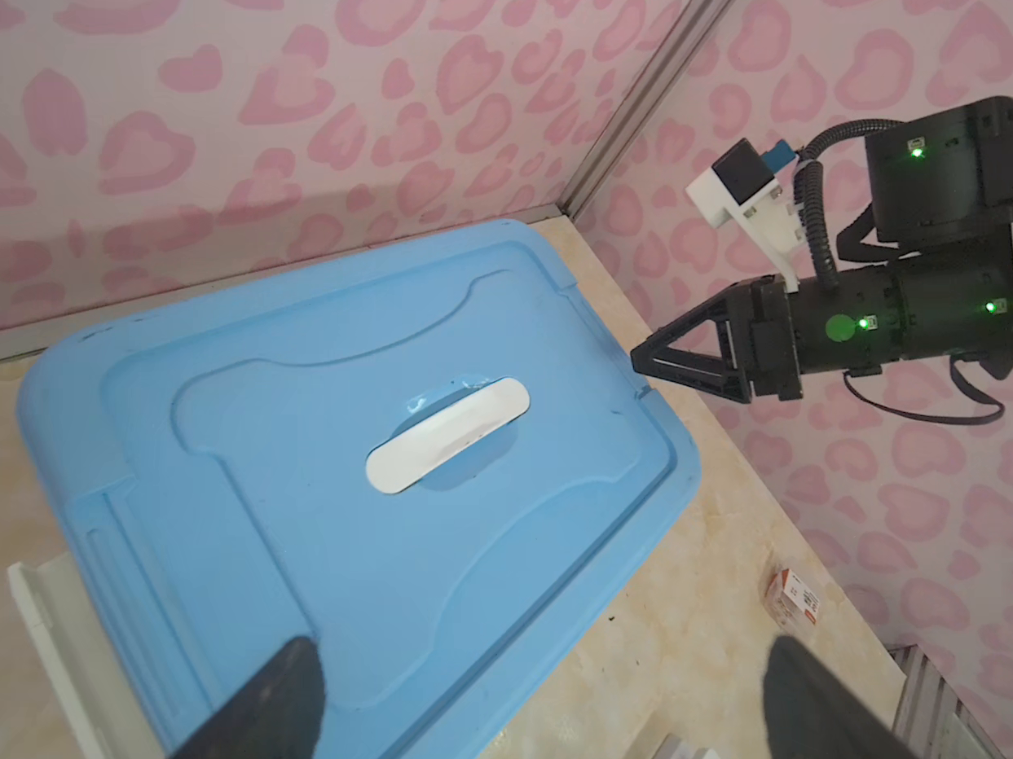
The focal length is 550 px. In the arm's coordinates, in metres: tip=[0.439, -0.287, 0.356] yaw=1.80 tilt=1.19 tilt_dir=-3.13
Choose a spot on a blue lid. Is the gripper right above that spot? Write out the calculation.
Blue lid: at (208, 418)
Going straight down, the gripper lands at: (319, 754)
Error right in the picture ≈ -0.077 m
Error up in the picture ≈ 0.116 m
Picture right, in the arm's axes = (cos(yaw), sin(yaw)) = (cos(1.80), sin(1.80)) = (-0.227, 0.974)
Picture up, in the arm's axes = (-sin(yaw), cos(yaw)) = (-0.974, -0.227)
Move = error right × picture right + error up × picture up = -0.077 × (-0.227, 0.974) + 0.116 × (-0.974, -0.227) = (-0.096, -0.101) m
New position = tip + move = (0.439, -0.287) + (-0.096, -0.101) = (0.343, -0.388) m
Length of the move = √((-0.096)² + (-0.101)²) = 0.139 m
Lined up (within 0.02 m)? 0.139 ≥ 0.02, so no
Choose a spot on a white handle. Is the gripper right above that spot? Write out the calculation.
White handle: at (436, 439)
Going straight down, the gripper lands at: (319, 754)
Error right in the picture ≈ 0.030 m
Error up in the picture ≈ 0.134 m
Picture right, in the arm's axes = (cos(yaw), sin(yaw)) = (cos(1.80), sin(1.80)) = (-0.227, 0.974)
Picture up, in the arm's axes = (-sin(yaw), cos(yaw)) = (-0.974, -0.227)
Move = error right × picture right + error up × picture up = 0.030 × (-0.227, 0.974) + 0.134 × (-0.974, -0.227) = (-0.137, -0.001) m
New position = tip + move = (0.439, -0.287) + (-0.137, -0.001) = (0.302, -0.288) m
Length of the move = √((-0.137)² + (-0.001)²) = 0.137 m
Lined up (within 0.02 m)? 0.137 ≥ 0.02, so no
